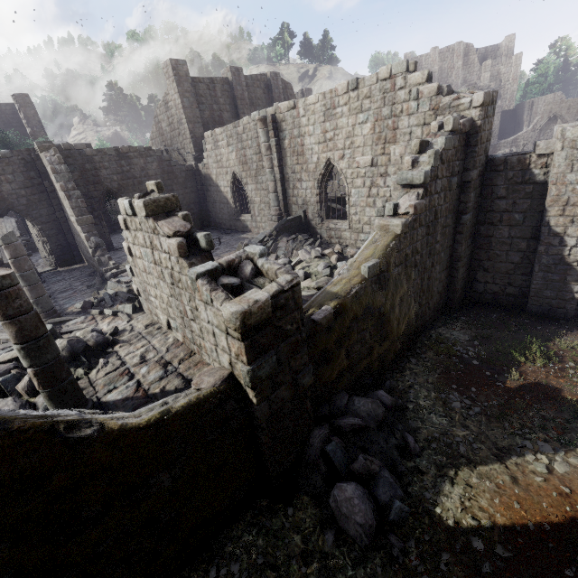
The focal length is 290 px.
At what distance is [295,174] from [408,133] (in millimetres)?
6366

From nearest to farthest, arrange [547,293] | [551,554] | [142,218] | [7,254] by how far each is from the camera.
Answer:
[551,554]
[142,218]
[7,254]
[547,293]

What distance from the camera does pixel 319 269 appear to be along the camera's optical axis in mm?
11023

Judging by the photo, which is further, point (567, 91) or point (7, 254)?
point (567, 91)

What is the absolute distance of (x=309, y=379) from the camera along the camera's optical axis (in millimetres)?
5750

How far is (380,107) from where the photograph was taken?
11.2m

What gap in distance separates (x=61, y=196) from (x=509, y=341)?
70.3 ft

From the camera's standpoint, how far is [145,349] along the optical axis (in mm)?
8219

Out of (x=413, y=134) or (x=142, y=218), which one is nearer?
(x=142, y=218)

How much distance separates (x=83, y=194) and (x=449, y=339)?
2218 cm

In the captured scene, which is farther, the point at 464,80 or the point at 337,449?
the point at 464,80

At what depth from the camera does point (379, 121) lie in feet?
37.5

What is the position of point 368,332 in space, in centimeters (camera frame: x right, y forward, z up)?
(214, 782, -119)

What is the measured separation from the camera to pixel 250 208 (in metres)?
19.8

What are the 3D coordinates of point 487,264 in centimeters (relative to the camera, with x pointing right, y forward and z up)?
(788, 1148, 99)

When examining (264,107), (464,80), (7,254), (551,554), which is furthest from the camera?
(464,80)

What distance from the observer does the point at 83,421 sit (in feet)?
11.9

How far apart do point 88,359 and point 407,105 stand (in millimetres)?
13293

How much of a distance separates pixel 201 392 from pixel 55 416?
1.86 m

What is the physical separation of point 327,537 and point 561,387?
7.23m

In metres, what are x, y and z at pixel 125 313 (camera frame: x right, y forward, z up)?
(-5.91, 10.48, -0.90)

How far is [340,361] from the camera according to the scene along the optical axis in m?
6.97

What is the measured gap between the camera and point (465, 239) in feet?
35.1
